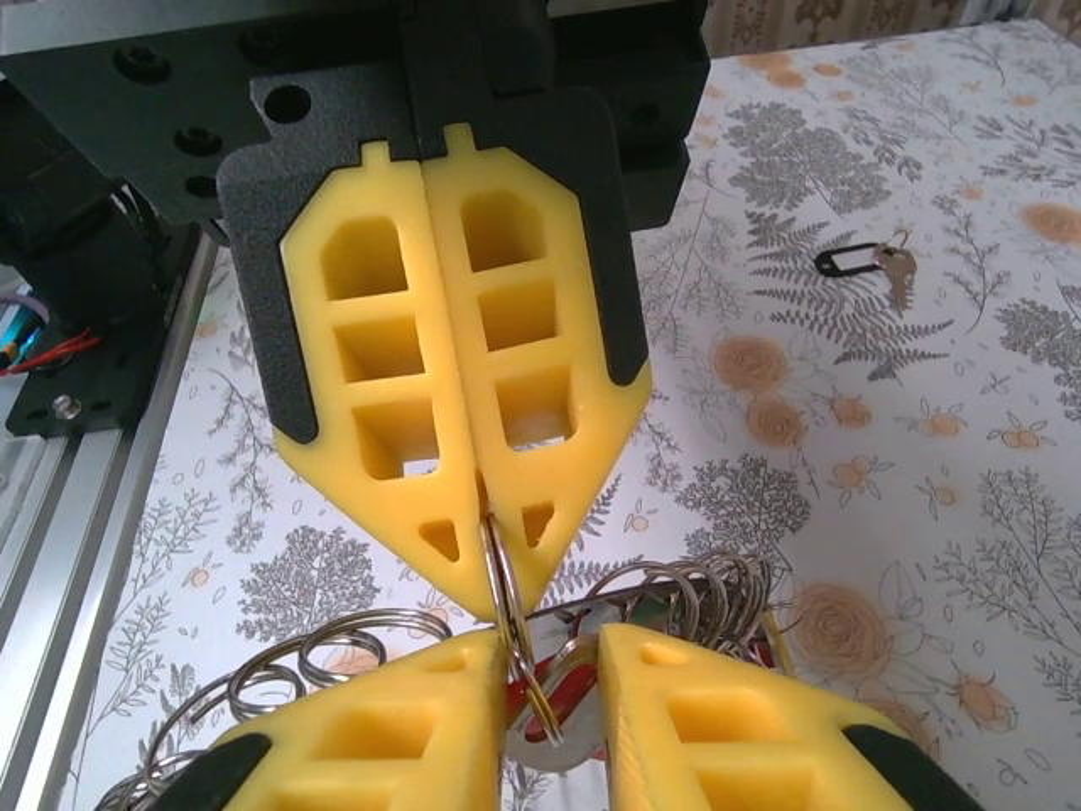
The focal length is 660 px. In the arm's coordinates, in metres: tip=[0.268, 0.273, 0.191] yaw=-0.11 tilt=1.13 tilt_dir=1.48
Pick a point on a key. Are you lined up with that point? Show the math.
Key: at (896, 261)
Spot straight below the gripper: below the image
Gap right in the image ≈ 0.212 m
Gap up in the image ≈ 0.289 m
Image right, in the arm's axes = (cos(yaw), sin(yaw)) = (cos(-0.11), sin(-0.11)) = (0.994, -0.110)
Image up, in the arm's axes = (-sin(yaw), cos(yaw)) = (0.110, 0.994)
Move = gap right × image right + gap up × image up = 0.212 × (0.994, -0.110) + 0.289 × (0.110, 0.994) = (0.243, 0.264) m
Goal = tip + move = (0.268, 0.273) + (0.243, 0.264) = (0.511, 0.537) m
Length of the move = √(0.243² + 0.264²) = 0.359 m
Lined up (within 0.02 m)? 0.359 ≥ 0.02, so no
